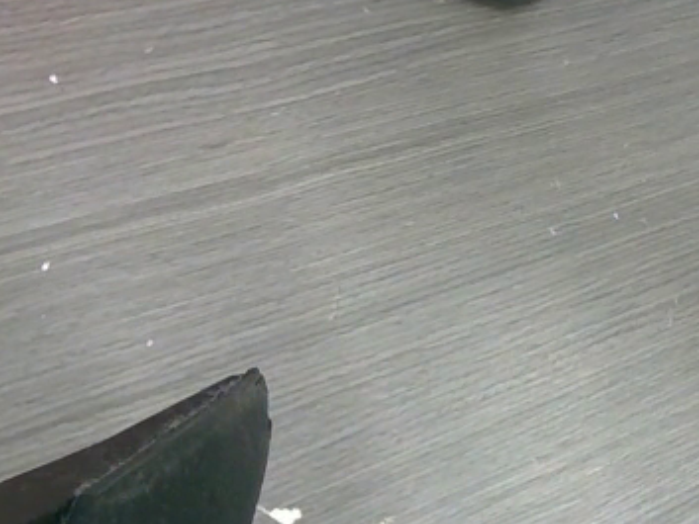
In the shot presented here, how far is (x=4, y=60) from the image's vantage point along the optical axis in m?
0.356

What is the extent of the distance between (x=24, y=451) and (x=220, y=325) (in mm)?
79

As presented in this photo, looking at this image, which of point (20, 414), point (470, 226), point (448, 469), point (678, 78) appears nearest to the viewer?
point (20, 414)

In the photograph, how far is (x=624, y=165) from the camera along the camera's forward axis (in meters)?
0.396

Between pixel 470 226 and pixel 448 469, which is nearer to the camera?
pixel 448 469

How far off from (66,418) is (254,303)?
7.7cm

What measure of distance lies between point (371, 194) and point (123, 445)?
0.864ft

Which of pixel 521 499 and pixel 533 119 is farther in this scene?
pixel 533 119

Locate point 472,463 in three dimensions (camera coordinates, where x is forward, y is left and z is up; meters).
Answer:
(0.351, -0.051, -0.084)

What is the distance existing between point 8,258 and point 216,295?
72 mm

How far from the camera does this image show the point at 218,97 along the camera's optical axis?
0.367 metres

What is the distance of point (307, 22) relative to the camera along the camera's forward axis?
0.382 metres

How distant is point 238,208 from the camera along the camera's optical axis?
0.358 metres

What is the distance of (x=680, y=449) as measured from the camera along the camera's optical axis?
369 millimetres

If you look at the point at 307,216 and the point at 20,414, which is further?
the point at 307,216

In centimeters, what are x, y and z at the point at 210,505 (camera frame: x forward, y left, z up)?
(12.8, 1.9, -3.5)

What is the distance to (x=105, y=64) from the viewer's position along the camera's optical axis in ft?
1.188

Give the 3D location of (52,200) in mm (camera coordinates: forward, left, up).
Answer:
(347, 107, 22)

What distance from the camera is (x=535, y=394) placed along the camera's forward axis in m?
0.362

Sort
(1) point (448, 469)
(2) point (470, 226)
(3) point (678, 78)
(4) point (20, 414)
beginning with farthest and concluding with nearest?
(3) point (678, 78) → (2) point (470, 226) → (1) point (448, 469) → (4) point (20, 414)

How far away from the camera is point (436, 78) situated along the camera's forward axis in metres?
0.388

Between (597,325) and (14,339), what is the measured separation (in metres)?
0.232
